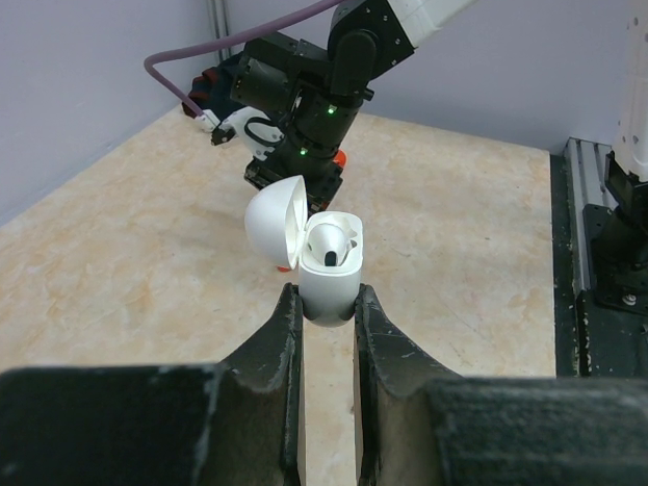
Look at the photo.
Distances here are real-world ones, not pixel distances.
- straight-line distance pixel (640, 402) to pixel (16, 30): 68.8cm
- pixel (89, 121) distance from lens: 64.3cm
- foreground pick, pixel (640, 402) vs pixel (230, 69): pixel (640, 402)
